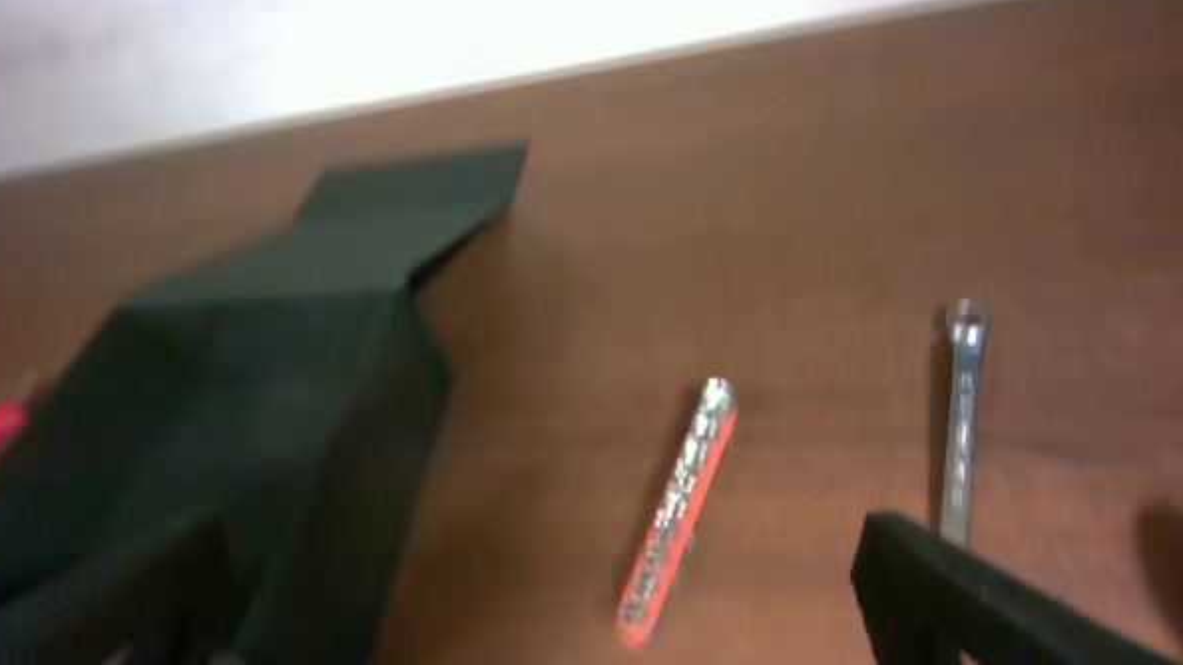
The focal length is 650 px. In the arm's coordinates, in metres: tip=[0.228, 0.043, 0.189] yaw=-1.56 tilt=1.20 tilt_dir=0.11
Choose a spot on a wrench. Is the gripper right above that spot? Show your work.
Wrench: at (966, 315)
Where the gripper would land: below the picture
Error right in the picture ≈ 0.173 m
Error up in the picture ≈ 0.183 m
Picture right, in the arm's axes = (cos(yaw), sin(yaw)) = (cos(-1.56), sin(-1.56)) = (0.011, -1.000)
Picture up, in the arm's axes = (-sin(yaw), cos(yaw)) = (1.000, 0.011)
Move = error right × picture right + error up × picture up = 0.173 × (0.011, -1.000) + 0.183 × (1.000, 0.011) = (0.185, -0.171) m
Goal = tip + move = (0.228, 0.043) + (0.185, -0.171) = (0.413, -0.128) m
Distance to move = √(0.185² + (-0.171)²) = 0.252 m
Lined up (within 0.02 m)? 0.252 ≥ 0.02, so no
